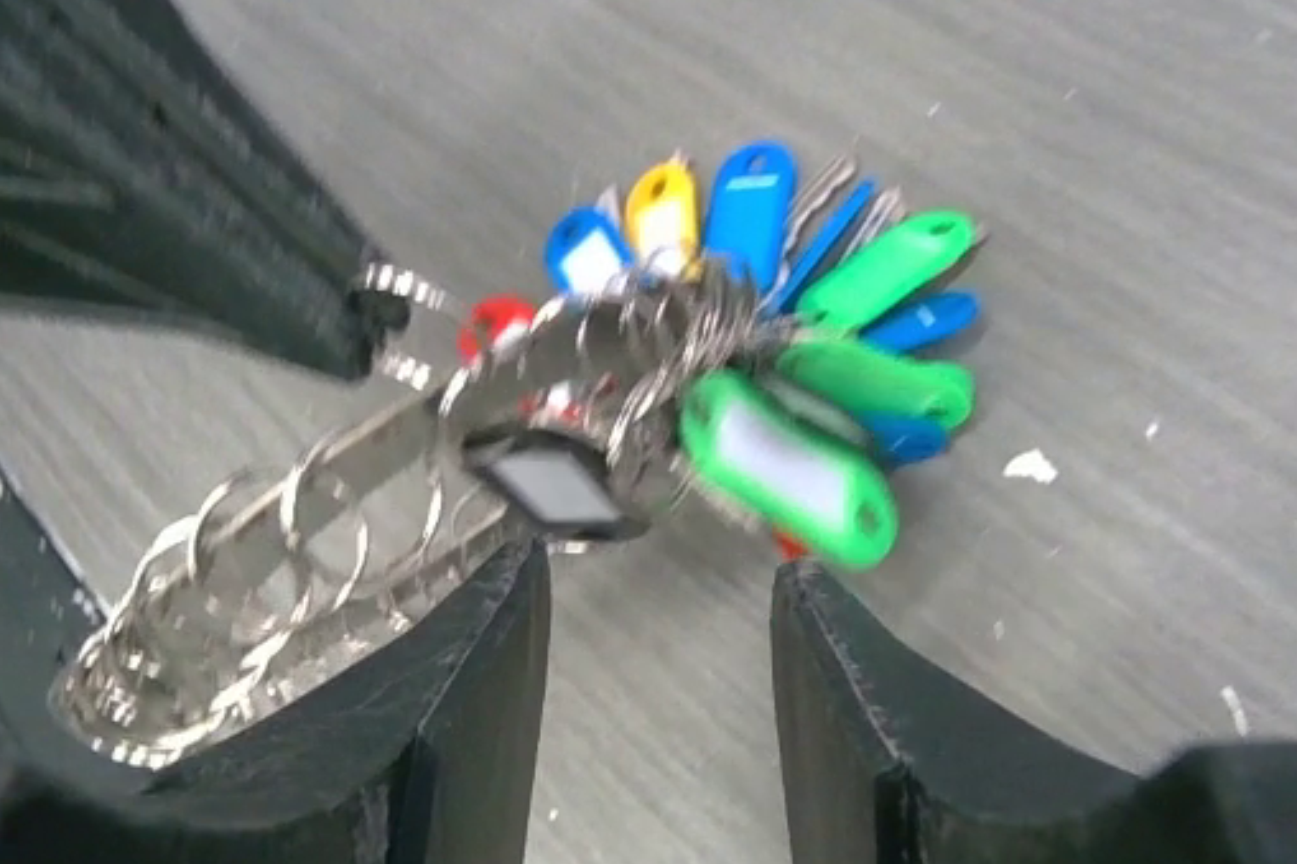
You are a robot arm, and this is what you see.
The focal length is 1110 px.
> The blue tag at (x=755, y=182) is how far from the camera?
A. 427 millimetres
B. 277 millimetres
B. 277 millimetres
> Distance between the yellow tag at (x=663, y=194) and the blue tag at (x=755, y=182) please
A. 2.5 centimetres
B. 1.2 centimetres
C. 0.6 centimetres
A. 2.5 centimetres
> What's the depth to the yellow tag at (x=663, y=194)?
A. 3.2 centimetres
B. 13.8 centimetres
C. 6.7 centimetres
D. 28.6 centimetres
D. 28.6 centimetres
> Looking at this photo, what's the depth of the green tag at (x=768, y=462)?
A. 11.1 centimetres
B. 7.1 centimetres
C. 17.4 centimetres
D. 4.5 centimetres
C. 17.4 centimetres
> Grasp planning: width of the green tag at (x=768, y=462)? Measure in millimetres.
16 millimetres.
